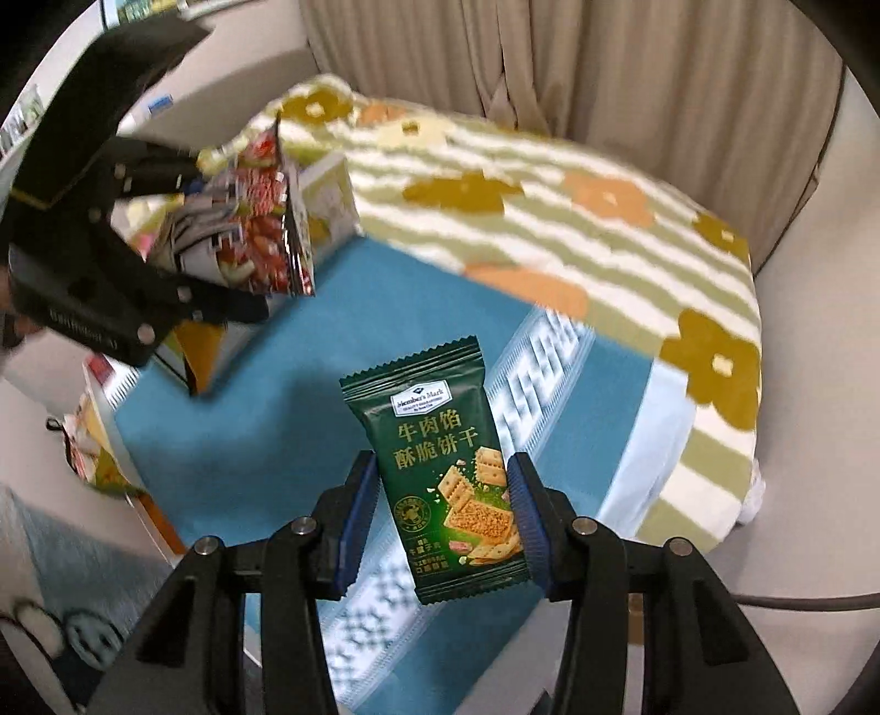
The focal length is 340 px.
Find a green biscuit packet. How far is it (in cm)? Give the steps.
Location: (423, 411)
Edge pixels: (385, 492), (502, 457)
Size in the image = sqrt((502 - 385)^2 + (492 - 457)^2) = 122 px
Real size ≈ 4.3 cm
Distance = focal length * real size / size in the image = 340 * 4.3 / 122 = 12.0 cm
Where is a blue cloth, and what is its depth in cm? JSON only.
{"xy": [240, 460], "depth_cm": 25.5}
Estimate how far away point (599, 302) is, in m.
0.563
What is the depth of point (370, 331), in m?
0.321
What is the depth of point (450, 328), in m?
0.324
